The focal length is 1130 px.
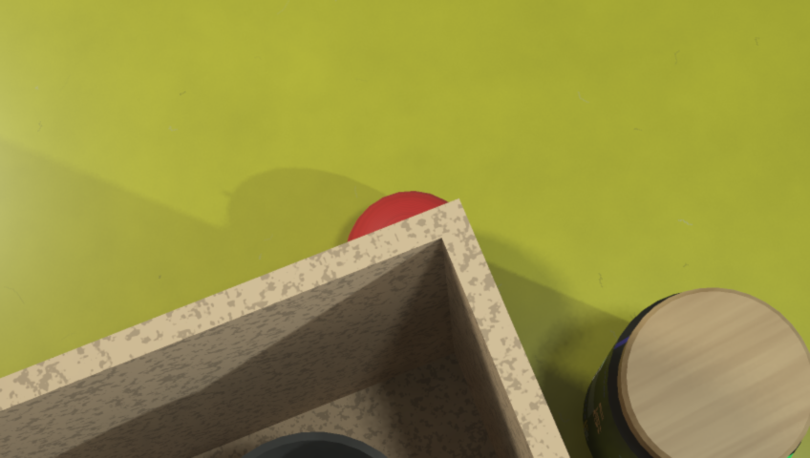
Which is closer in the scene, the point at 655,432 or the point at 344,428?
the point at 655,432

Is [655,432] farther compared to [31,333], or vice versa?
[31,333]

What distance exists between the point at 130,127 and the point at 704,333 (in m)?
0.34

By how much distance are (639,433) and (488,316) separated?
0.350 feet

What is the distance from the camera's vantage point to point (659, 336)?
0.44 metres

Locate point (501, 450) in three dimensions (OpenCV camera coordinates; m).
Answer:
(0.043, 0.098, 0.499)

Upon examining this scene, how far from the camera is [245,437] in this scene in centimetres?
57.1

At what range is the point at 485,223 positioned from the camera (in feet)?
1.96

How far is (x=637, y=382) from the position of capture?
43.4 centimetres

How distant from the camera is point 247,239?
1.979 ft

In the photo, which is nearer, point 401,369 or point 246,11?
point 401,369

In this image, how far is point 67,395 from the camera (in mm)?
374

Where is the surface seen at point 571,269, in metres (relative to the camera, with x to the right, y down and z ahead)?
(0.086, 0.021, 0.588)

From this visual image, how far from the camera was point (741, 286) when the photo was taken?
0.58 m

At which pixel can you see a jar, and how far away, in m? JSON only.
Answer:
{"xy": [701, 382], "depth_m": 0.433}

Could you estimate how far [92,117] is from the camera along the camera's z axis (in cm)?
62.9
